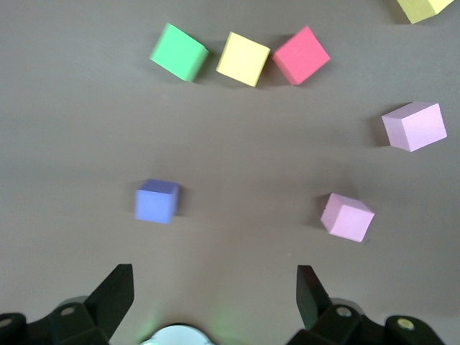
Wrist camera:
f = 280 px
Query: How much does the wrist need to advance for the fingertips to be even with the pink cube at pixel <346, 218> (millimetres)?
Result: 330 mm.
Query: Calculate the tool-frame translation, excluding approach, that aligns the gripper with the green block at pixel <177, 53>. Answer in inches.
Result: 2.9 in to the left, then 8.9 in up.
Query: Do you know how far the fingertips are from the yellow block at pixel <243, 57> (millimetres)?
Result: 357 mm.
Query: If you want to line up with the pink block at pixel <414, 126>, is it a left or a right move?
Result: Right.
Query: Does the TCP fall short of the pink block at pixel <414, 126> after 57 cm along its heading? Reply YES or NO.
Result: NO.
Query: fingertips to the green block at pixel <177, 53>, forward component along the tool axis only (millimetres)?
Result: 282 mm.
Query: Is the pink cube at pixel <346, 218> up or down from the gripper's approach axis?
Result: Down.
